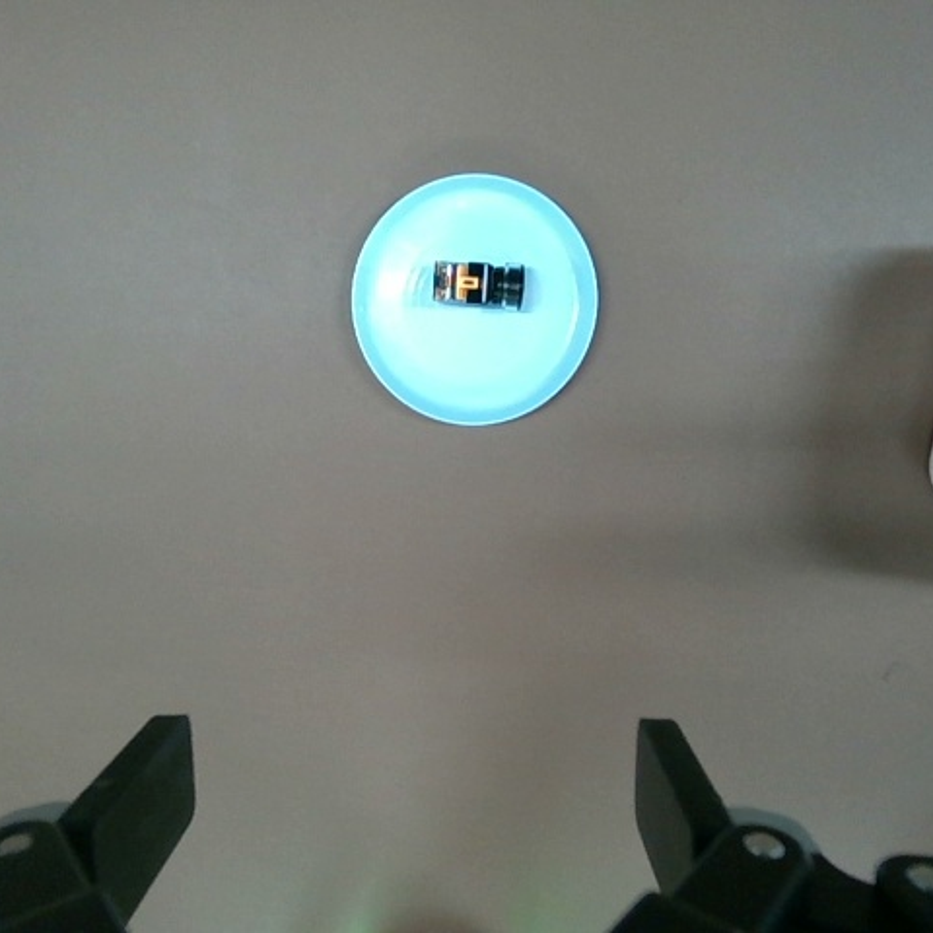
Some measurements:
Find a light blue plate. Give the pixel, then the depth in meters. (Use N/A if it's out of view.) column 477, row 381, 0.59 m
